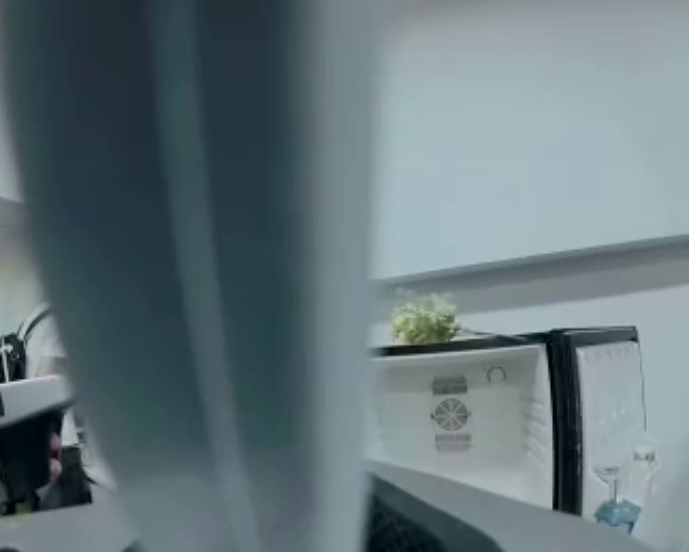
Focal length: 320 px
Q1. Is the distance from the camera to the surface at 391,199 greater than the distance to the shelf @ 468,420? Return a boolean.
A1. True

